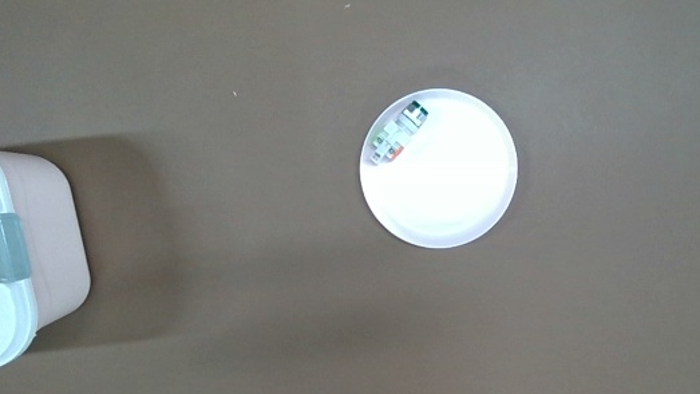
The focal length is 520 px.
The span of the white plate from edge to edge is 18.4cm.
